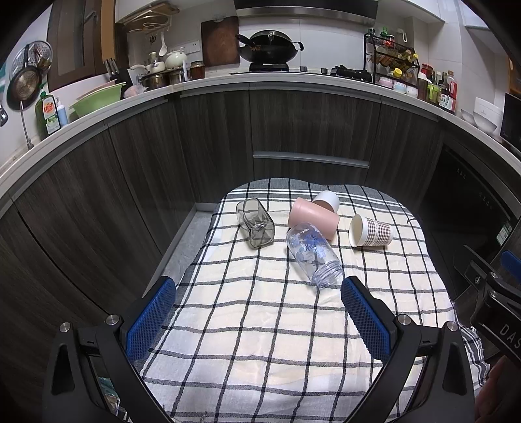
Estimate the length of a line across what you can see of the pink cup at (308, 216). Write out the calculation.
True span ≈ 10.7 cm
Edge pixels: (290, 211), (337, 226)
Span in pixels = sqrt((337 - 290)^2 + (226 - 211)^2) = 49 px
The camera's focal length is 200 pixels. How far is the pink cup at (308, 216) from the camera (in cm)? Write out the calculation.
Distance = focal length * true span / span in pixels = 200 * 10.7 / 49 = 43.7 cm
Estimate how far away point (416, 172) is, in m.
0.815
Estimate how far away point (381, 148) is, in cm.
79.7
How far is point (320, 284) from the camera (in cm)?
32.7
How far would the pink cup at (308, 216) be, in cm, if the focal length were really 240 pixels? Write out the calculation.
Distance = focal length * true span / span in pixels = 240 * 10.7 / 49 = 52.4 cm
